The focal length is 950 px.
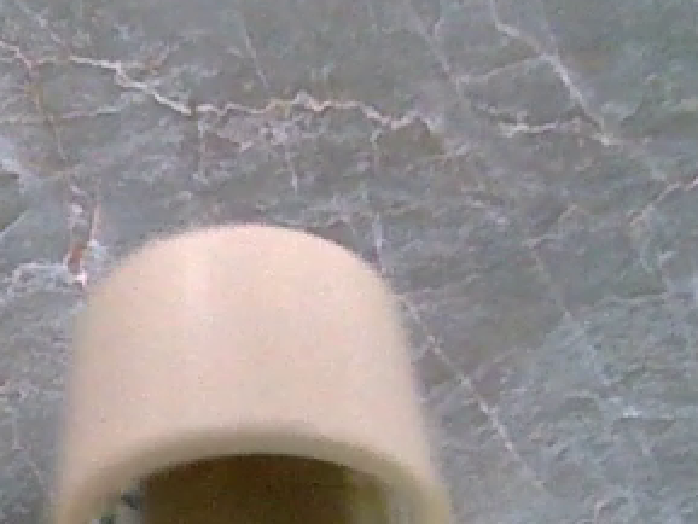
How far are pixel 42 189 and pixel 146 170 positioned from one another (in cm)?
1.3

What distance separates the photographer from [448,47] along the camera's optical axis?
0.452 feet

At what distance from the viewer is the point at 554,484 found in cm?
12.6

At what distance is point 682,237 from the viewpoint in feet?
0.460

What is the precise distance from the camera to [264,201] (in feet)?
0.408

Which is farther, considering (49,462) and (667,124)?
(667,124)

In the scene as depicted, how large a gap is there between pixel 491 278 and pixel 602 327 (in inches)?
0.65

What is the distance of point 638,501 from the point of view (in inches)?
5.05

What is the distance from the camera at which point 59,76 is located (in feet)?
0.397

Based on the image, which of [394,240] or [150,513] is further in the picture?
[394,240]

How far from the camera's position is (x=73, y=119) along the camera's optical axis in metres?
0.120

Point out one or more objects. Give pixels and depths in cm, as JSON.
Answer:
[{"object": "stapler", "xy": [235, 361], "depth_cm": 4.9}]

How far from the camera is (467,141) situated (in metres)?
0.135

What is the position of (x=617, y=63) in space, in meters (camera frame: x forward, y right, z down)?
(0.144, 0.036, -0.027)

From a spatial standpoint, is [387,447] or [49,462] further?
[49,462]

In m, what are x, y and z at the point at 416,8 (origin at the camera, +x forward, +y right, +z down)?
(0.138, 0.008, -0.034)

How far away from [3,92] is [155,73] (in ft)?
0.065
